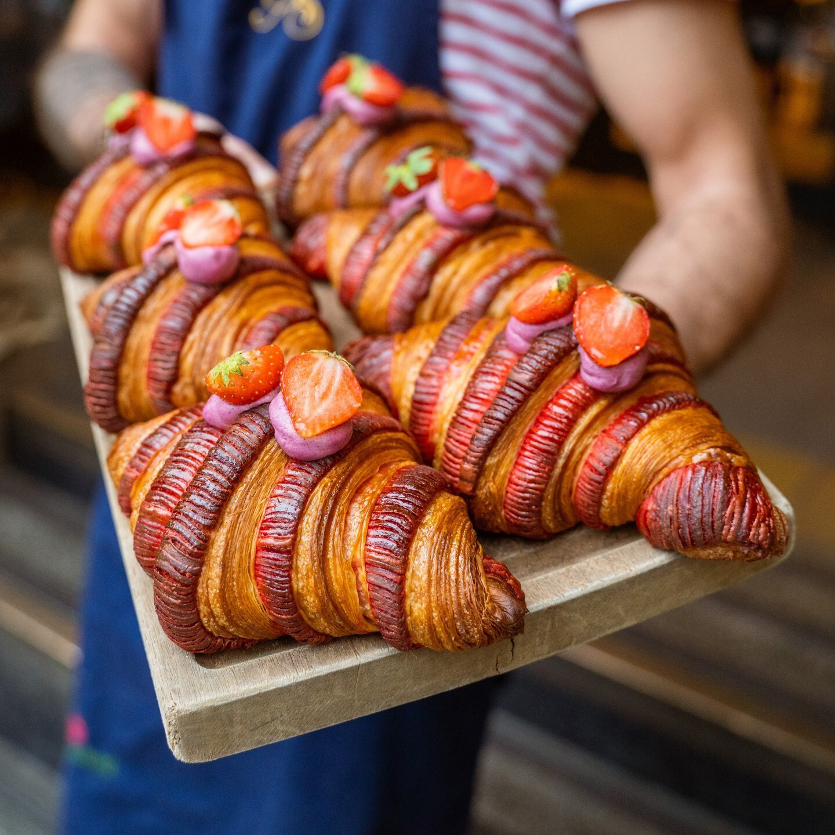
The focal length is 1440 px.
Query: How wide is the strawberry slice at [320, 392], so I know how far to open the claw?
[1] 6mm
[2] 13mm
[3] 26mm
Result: 3
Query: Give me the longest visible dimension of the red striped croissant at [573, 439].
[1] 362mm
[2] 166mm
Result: 2
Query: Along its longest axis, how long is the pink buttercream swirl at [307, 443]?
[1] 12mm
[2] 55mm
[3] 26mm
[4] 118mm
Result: 3
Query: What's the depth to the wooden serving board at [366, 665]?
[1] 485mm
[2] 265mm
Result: 1
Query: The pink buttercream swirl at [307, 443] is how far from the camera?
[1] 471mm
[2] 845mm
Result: 1
